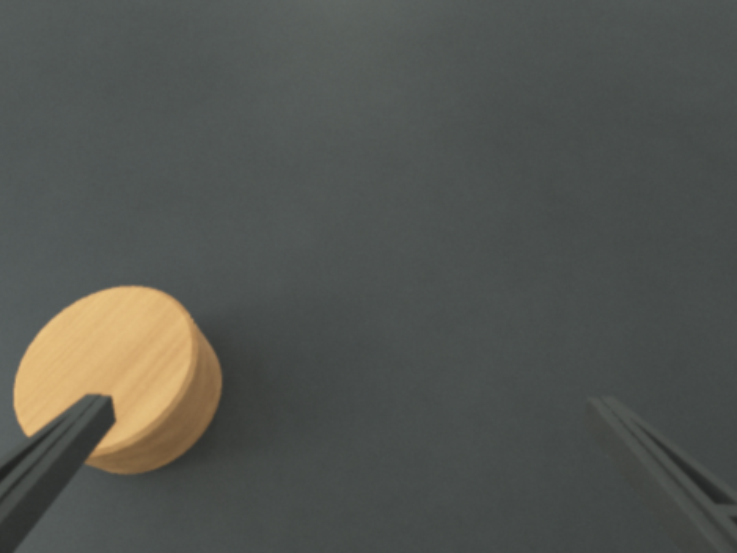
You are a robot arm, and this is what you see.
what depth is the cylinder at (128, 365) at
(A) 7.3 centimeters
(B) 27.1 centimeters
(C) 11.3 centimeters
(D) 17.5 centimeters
C
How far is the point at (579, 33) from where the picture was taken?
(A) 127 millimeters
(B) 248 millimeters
B
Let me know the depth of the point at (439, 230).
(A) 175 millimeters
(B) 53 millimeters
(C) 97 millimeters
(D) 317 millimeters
A
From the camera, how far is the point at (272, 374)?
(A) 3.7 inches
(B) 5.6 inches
B
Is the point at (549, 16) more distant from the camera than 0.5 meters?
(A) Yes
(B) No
B
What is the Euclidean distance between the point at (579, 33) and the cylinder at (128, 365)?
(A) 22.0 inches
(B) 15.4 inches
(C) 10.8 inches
C
